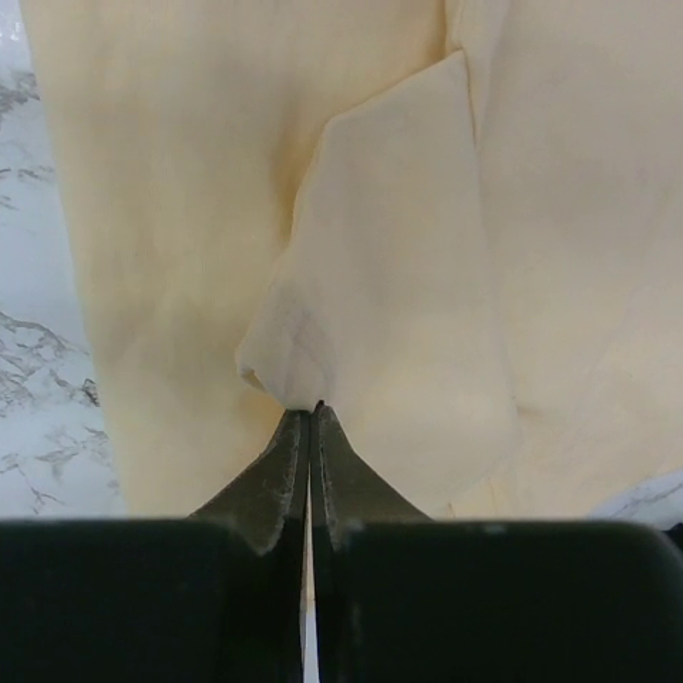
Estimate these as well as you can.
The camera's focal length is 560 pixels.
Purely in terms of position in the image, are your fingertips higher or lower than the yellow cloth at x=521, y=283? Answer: lower
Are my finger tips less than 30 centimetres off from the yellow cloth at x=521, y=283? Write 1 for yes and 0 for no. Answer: 1
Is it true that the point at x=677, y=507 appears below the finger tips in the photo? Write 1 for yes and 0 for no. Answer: 1
